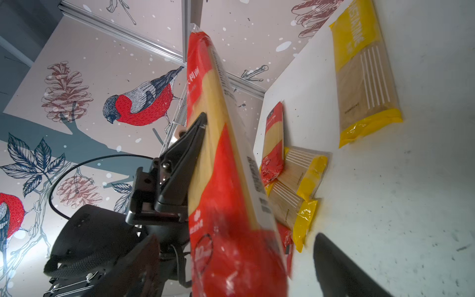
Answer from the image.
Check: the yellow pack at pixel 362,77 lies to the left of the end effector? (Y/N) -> N.
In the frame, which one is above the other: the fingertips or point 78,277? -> The fingertips.
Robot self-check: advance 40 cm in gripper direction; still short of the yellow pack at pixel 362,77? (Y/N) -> N.
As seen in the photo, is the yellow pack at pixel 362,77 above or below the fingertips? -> Above.
